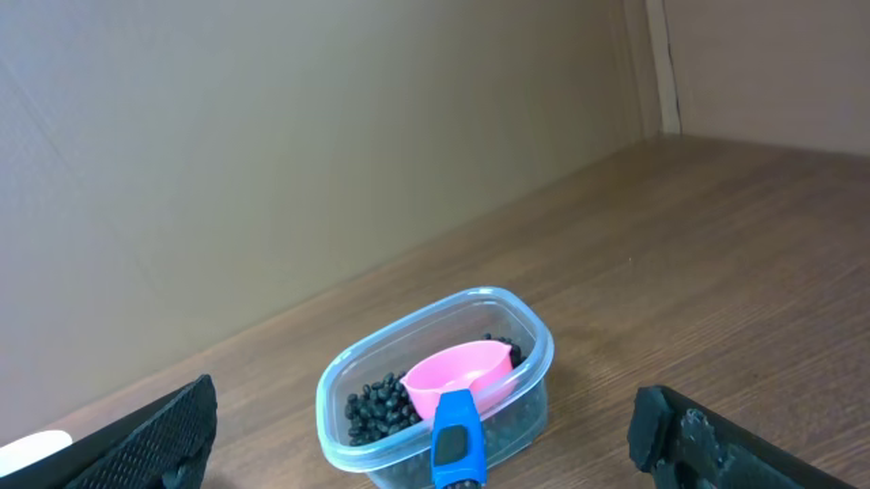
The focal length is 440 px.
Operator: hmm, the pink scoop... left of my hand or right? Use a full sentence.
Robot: Relative to the end effector, the pink scoop falls on the right.
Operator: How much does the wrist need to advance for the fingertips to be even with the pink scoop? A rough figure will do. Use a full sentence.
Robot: For the fingertips to be even with the pink scoop, the arm must advance 16 cm.
